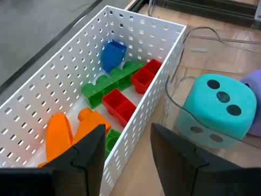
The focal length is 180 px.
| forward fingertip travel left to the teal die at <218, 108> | 11 centimeters |
